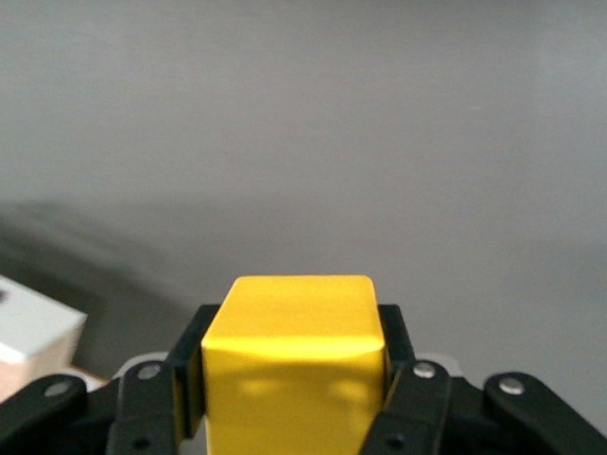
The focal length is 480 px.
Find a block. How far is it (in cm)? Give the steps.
Position in the image: (293, 356)
Edge pixels: (202, 367), (386, 367)
Span in the image = 386 − 202 = 184 px
Physical span ≈ 4.8 cm
Distance from the camera = focal length × physical span ÷ span in the image = 480 × 4.8 ÷ 184 = 12.5 cm
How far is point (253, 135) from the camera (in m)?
0.511
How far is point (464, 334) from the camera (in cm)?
51.7
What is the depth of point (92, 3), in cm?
51.1
